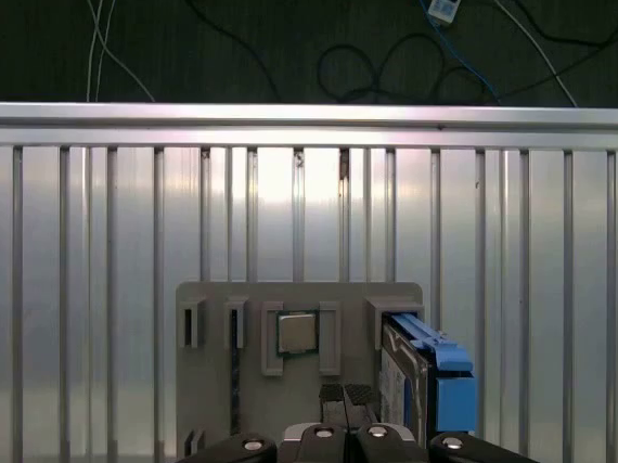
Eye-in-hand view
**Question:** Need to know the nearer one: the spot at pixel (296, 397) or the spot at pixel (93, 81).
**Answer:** The spot at pixel (296, 397)

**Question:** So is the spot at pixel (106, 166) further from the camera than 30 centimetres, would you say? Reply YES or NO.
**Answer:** YES

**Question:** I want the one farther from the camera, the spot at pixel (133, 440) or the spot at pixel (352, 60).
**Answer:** The spot at pixel (352, 60)

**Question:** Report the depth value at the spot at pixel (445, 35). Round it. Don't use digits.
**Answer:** One hundred twenty-two centimetres

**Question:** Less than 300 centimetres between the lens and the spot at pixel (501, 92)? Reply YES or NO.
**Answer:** YES

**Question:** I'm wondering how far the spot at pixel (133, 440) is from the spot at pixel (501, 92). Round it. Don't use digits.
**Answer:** One hundred twenty-five centimetres

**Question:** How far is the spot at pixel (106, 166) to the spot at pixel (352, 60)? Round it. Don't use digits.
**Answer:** Ninety-nine centimetres

